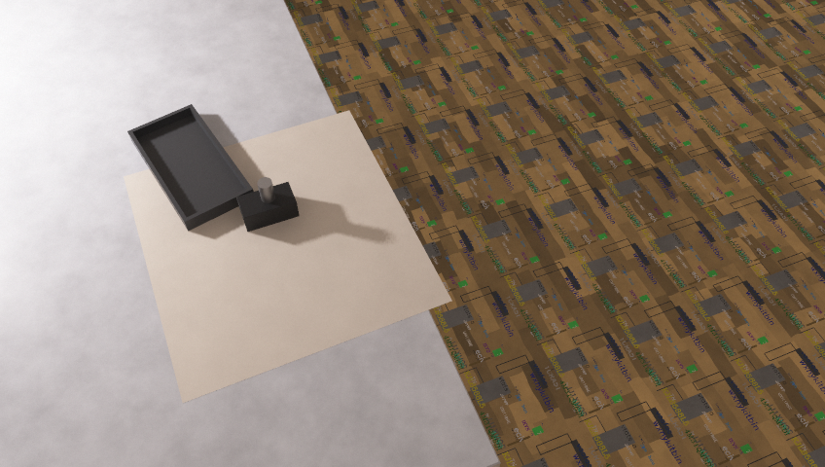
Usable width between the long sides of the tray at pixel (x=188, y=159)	107 mm
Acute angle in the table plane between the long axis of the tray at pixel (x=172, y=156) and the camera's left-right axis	55 degrees
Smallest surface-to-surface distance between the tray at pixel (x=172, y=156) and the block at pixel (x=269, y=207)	10 mm
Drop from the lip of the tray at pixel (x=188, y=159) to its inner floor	18 mm
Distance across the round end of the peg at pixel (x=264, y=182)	23 mm
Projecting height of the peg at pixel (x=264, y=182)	37 mm
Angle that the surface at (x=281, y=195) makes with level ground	0 degrees
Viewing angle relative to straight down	36 degrees
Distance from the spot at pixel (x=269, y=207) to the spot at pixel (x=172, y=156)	231 mm
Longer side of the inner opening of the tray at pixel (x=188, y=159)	224 mm
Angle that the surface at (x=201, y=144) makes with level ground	0 degrees
